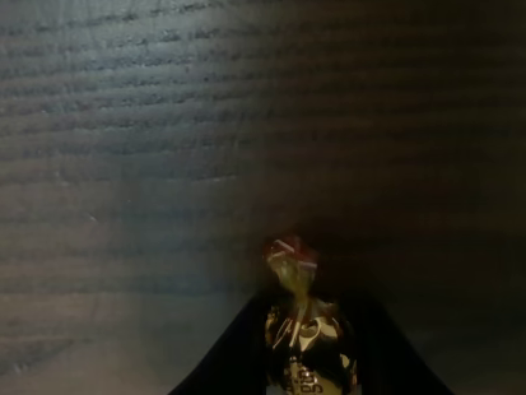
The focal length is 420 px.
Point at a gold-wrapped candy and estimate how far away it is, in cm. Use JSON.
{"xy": [311, 343], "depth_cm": 8.2}
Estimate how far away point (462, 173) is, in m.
0.086
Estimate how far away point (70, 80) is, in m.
0.078
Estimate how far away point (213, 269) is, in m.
0.092
